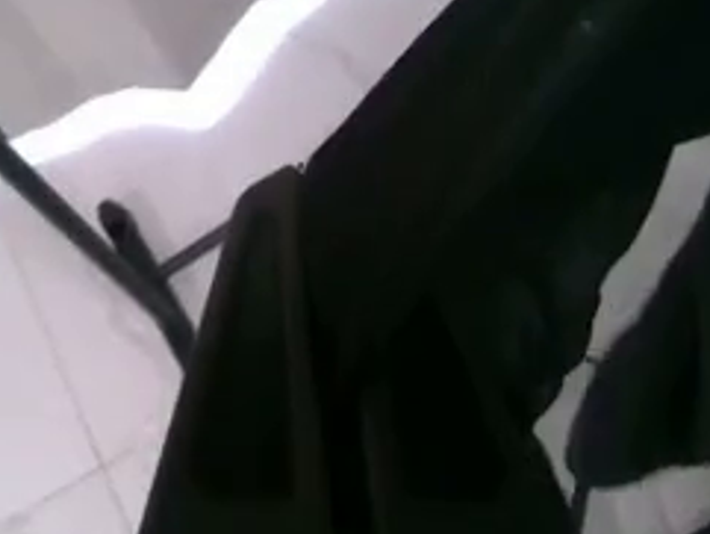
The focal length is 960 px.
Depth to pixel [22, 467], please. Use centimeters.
around 107.4 cm
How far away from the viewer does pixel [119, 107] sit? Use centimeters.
around 118.3 cm
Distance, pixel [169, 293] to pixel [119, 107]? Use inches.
around 9.9 in
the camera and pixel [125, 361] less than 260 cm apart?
yes
